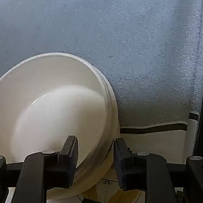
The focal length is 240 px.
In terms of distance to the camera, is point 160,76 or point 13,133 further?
point 160,76

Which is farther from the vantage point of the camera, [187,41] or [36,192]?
[187,41]

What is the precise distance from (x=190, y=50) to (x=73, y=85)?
0.107 metres

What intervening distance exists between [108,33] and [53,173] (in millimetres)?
200

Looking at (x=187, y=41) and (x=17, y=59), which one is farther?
(x=17, y=59)

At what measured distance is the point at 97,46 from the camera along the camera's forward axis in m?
0.256

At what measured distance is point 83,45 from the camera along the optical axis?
0.263m

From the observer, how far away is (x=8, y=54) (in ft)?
0.980

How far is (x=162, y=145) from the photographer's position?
0.177 meters

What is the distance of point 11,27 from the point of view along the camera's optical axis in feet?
1.069

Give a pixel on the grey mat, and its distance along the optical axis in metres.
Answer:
(129, 31), 0.253 metres

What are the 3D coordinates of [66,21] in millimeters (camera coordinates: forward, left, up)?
(293, 45, 102)

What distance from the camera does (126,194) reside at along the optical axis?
6.87 inches

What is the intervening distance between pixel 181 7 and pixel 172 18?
0.017 metres

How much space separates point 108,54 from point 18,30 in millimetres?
154

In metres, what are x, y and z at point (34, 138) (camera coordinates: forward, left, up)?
(0.184, 0.053, -0.029)

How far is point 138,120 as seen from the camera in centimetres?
19.9

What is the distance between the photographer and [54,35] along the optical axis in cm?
28.6
